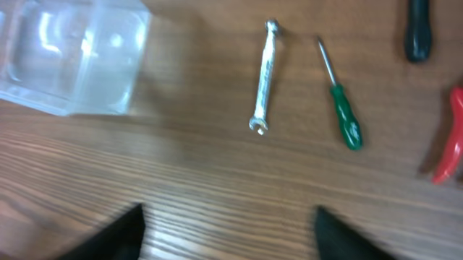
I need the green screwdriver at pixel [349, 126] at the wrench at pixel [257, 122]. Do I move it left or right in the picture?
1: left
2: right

1

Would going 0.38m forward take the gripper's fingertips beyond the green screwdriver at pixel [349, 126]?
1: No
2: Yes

2

